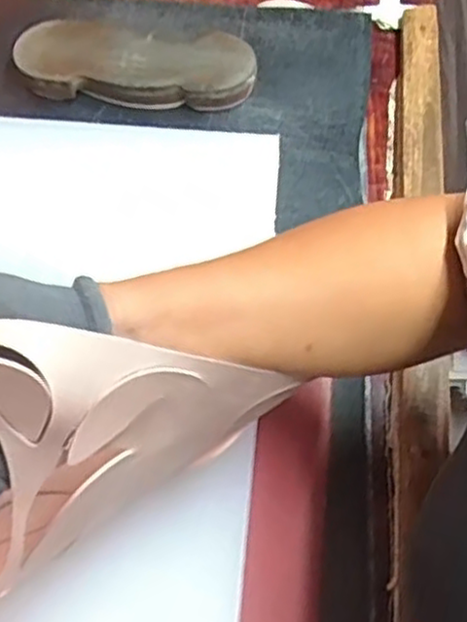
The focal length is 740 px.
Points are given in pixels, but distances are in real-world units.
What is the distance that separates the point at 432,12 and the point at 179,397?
0.505m

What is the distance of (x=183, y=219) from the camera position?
1.938 feet

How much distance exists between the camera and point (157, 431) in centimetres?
36.0

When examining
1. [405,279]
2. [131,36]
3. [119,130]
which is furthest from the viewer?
[131,36]

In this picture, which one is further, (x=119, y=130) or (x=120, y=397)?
(x=119, y=130)

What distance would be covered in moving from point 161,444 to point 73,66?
404 mm

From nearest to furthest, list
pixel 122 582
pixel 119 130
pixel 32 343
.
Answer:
pixel 32 343 → pixel 122 582 → pixel 119 130

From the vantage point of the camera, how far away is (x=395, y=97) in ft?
2.136

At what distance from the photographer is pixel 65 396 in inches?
12.89

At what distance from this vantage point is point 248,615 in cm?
43.3

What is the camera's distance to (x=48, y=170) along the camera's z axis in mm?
603

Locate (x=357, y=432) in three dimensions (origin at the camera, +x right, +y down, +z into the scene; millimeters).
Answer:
(86, 84, 504)

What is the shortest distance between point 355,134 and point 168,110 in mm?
162

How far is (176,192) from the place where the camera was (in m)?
0.590

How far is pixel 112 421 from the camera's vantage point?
1.130 ft

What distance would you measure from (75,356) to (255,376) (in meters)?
0.086

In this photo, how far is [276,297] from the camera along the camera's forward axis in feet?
1.148

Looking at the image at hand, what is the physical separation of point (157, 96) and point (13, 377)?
38.9 cm

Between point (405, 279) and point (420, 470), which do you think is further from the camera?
point (420, 470)

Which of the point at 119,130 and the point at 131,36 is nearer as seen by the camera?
the point at 119,130

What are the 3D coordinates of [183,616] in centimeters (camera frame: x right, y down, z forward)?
(-2.7, 17.2, 43.1)

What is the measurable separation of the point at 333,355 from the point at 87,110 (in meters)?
0.390

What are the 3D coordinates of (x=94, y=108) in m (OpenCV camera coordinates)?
(-0.118, -0.176, 0.651)
